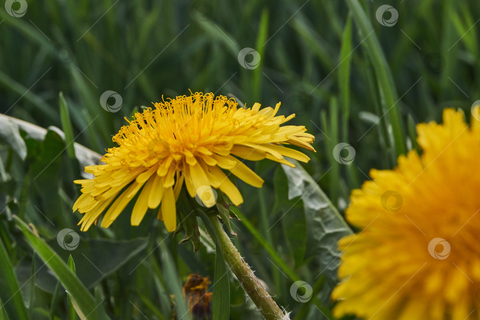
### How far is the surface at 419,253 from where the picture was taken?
Approximately 3.7 in.

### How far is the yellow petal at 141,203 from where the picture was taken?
Approximately 4.5 in.

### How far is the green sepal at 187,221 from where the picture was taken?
Approximately 4.5 in.

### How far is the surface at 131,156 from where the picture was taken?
Approximately 4.7 in.

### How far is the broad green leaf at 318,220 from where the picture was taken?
Approximately 5.9 in.

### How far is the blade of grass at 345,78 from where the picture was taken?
Approximately 6.7 in.

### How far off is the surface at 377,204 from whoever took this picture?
Approximately 3.8 in.

